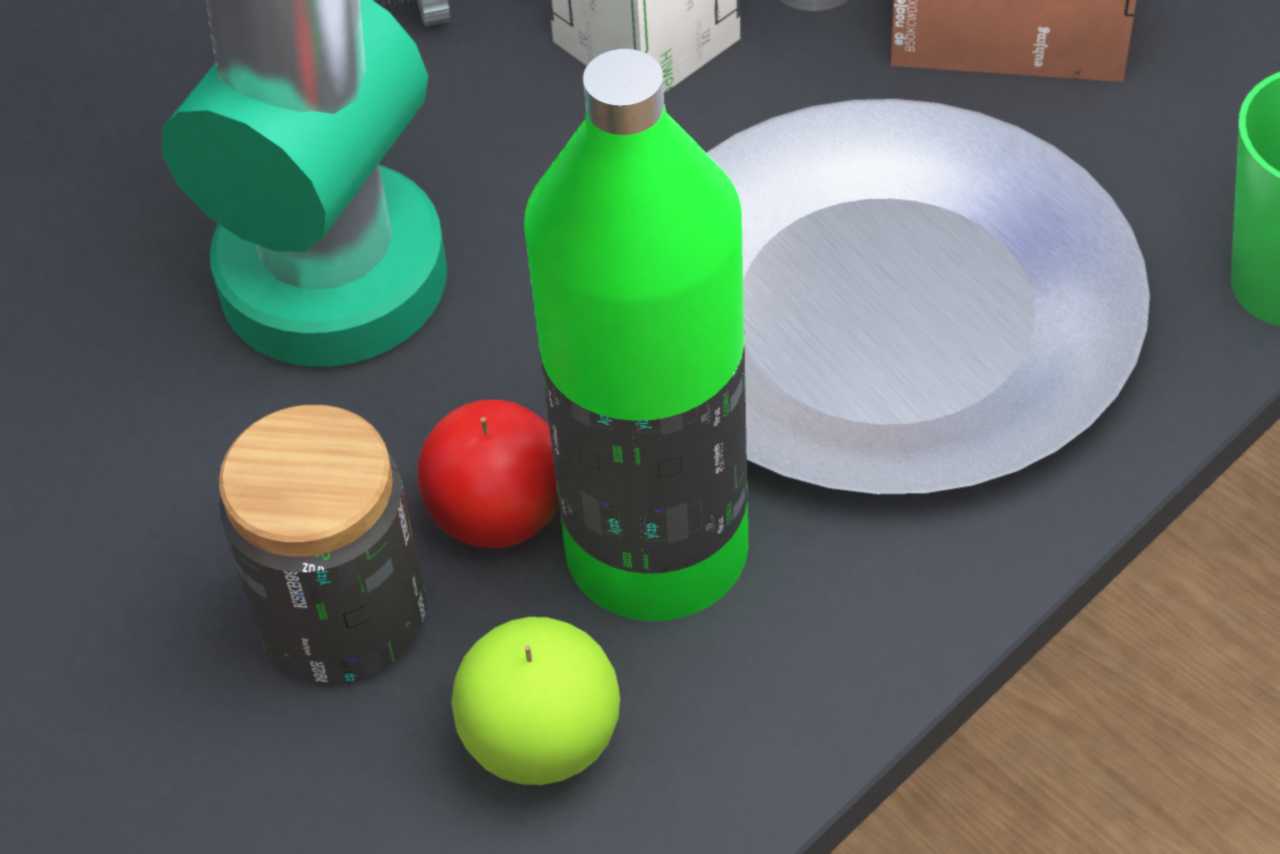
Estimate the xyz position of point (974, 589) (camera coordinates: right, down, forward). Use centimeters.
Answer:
(15.7, 7.6, 113.4)

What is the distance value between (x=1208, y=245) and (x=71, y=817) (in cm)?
63.7

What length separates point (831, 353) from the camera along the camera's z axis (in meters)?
1.22

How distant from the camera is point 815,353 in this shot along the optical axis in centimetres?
121.9

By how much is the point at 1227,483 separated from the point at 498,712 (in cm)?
123.3

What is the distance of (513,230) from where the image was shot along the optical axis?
4.215ft

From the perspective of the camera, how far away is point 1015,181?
4.169 feet

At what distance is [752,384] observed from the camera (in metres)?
1.21

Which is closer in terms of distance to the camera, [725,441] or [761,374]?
[725,441]

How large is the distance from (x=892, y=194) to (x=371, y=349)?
0.946 ft

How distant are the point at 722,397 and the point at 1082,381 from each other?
0.804ft

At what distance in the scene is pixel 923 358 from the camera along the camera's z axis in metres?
1.21

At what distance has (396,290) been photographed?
1.22 metres

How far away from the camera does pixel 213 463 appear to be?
1.20 meters

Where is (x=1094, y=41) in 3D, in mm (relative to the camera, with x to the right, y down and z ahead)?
(246, -209, 1309)

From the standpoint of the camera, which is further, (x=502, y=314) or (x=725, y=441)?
(x=502, y=314)

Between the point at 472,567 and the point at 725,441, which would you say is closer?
the point at 725,441
